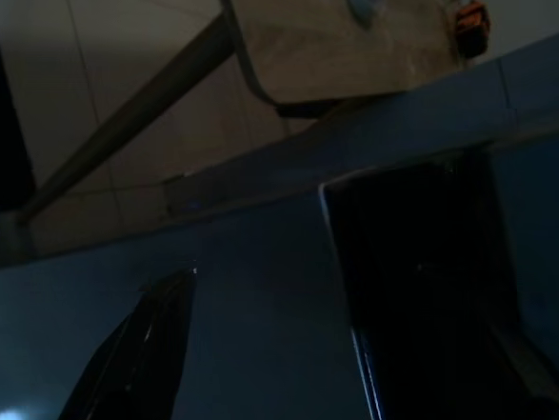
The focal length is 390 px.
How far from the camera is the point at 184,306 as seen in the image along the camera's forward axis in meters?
0.097

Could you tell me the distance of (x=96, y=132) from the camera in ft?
1.674

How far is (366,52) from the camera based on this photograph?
0.478 meters

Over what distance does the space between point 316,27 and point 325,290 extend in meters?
0.346

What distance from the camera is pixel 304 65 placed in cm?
36.7

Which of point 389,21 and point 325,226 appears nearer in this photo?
point 325,226

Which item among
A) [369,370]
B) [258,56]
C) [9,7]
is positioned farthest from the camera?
[9,7]

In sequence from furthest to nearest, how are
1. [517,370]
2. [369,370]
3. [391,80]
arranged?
[391,80]
[369,370]
[517,370]

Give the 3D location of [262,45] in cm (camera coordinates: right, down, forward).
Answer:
(-1.5, -14.1, 32.8)

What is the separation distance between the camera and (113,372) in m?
0.069

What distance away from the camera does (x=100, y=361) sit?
0.074 meters

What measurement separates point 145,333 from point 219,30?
376 millimetres

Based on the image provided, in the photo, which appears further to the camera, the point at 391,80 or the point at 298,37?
the point at 391,80

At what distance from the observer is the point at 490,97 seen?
0.503m

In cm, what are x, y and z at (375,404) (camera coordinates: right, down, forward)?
(2.9, 5.9, 11.7)

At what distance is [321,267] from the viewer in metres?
0.128

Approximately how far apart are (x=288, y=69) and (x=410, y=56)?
1.169 feet

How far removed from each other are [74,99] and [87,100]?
27 millimetres

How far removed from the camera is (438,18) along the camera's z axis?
815 millimetres

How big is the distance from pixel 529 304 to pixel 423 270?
0.027 metres

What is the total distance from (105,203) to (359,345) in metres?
0.844

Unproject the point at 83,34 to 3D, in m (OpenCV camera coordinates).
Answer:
(-0.455, -0.406, 0.882)
